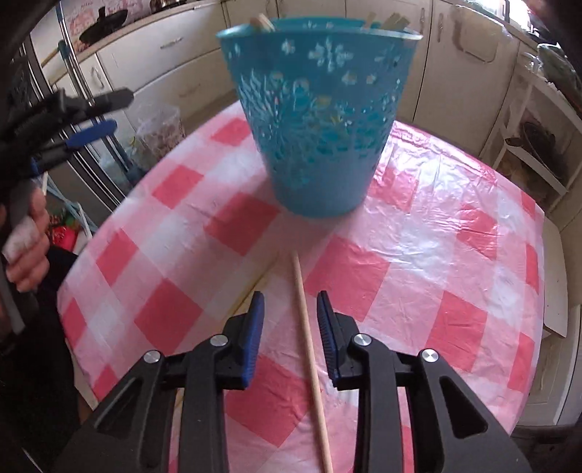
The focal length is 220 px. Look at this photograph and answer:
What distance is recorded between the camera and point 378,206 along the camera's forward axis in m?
0.201

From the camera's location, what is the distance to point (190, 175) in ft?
0.805

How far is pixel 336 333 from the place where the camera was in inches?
3.28

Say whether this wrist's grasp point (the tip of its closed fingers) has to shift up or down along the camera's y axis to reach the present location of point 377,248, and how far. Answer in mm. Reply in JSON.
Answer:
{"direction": "up", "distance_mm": 33}

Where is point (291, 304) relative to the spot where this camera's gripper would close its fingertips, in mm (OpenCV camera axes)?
(0, 9, 35)

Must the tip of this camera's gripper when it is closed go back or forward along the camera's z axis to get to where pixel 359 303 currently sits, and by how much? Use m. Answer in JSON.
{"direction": "forward", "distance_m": 0.030}

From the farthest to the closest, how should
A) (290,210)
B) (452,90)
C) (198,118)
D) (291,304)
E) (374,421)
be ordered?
(198,118)
(452,90)
(290,210)
(291,304)
(374,421)

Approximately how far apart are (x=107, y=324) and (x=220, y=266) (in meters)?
0.142

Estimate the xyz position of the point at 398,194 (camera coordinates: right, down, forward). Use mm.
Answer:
(110, -50, 205)

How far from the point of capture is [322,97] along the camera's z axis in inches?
3.61

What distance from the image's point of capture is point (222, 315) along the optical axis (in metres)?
0.163

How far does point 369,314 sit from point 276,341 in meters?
0.071

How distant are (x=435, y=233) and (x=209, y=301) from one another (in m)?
0.212

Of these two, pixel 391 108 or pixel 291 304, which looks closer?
pixel 391 108

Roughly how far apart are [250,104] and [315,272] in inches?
5.16

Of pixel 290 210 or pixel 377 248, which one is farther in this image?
pixel 290 210

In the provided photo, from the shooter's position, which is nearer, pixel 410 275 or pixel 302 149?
pixel 302 149

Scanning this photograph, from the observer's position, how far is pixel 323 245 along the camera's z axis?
0.187 meters

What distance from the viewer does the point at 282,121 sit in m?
0.114

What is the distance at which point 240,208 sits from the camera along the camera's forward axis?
0.214 meters

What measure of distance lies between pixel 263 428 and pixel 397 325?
0.407ft

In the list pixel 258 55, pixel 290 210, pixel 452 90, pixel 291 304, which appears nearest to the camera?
pixel 258 55

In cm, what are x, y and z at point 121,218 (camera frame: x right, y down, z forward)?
(-21.4, -3.2, 22.2)

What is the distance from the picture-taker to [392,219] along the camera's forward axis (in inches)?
7.57

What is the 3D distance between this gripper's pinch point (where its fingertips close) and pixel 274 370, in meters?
0.056

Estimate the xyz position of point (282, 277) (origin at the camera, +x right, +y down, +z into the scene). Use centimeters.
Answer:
(-0.7, 2.7, 17.6)

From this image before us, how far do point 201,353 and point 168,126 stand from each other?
0.966 m
